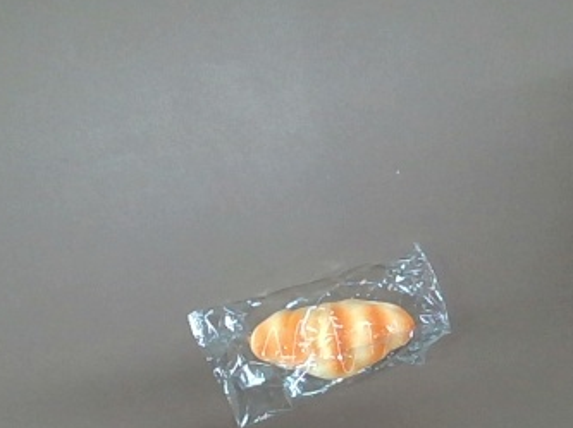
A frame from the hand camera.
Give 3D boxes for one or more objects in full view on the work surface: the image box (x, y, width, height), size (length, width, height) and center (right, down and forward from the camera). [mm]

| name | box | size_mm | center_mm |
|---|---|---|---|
| plastic wrapped bread | [189, 246, 262, 182] | [202, 100, 24] | [32, 98, 539] |

